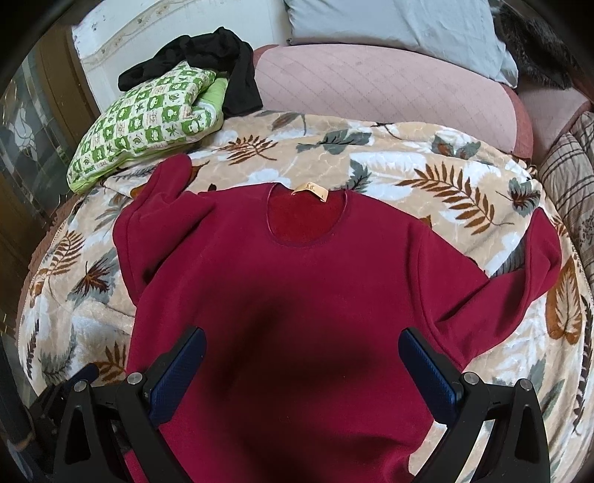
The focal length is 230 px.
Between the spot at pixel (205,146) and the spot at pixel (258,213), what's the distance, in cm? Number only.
31.1

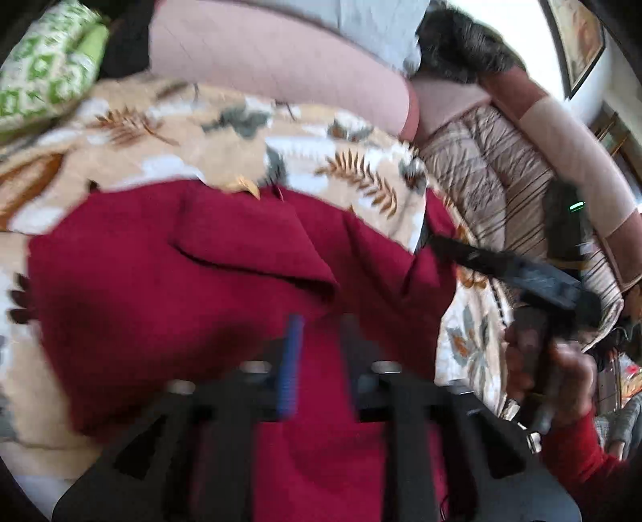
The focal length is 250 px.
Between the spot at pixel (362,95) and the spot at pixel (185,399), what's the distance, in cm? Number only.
58.1

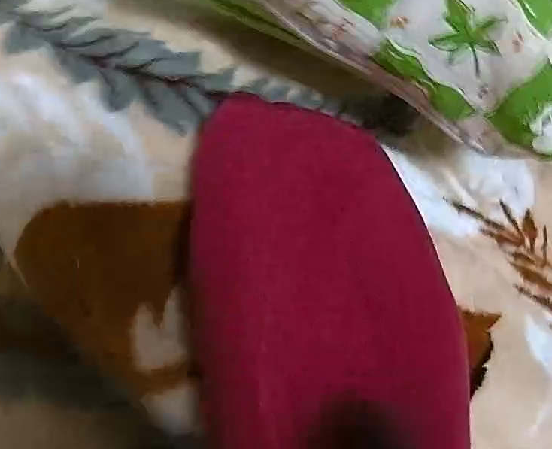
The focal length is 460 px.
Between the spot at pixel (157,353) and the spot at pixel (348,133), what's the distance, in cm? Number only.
11.3

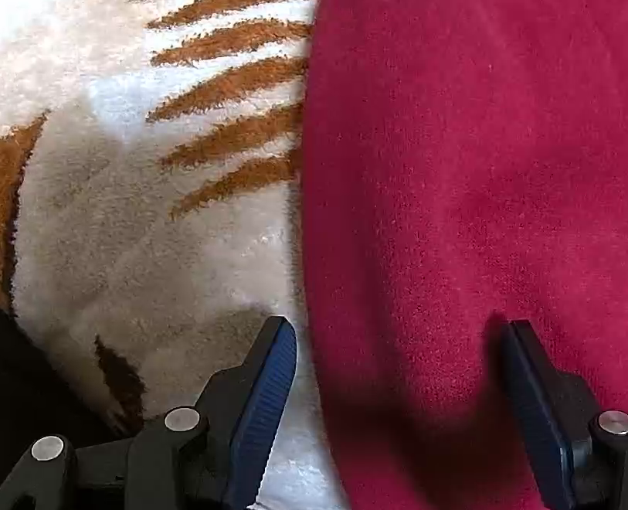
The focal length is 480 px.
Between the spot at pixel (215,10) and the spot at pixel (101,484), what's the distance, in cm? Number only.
14.3

